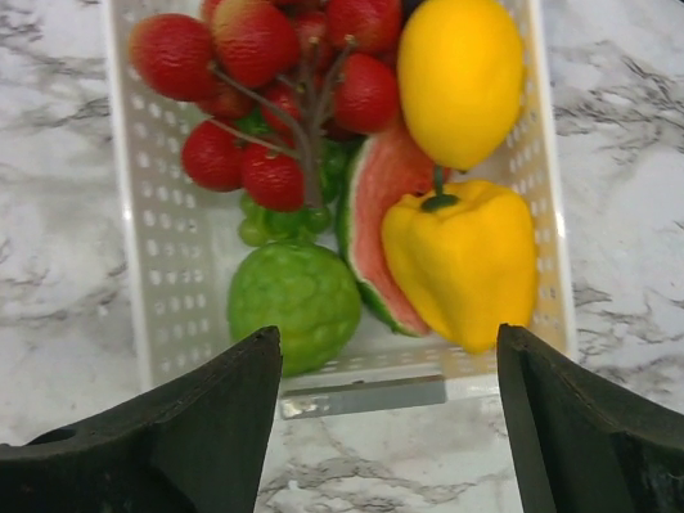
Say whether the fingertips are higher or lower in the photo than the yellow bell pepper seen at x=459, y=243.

In the photo, the fingertips appear lower than the yellow bell pepper seen at x=459, y=243.

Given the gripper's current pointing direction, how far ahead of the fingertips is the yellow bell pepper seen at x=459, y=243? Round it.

9 cm from the fingertips.

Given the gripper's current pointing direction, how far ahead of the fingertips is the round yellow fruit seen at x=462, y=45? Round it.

15 cm from the fingertips.

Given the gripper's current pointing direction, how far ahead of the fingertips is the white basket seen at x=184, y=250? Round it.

11 cm from the fingertips.

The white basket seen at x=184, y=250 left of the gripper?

Yes

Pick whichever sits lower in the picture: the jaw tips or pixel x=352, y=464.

In the picture, pixel x=352, y=464 appears lower than the jaw tips.

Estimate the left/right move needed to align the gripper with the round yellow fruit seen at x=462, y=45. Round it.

I'd say 3 cm to the right.

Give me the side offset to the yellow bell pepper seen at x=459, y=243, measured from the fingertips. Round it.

Should be 3 cm to the right.

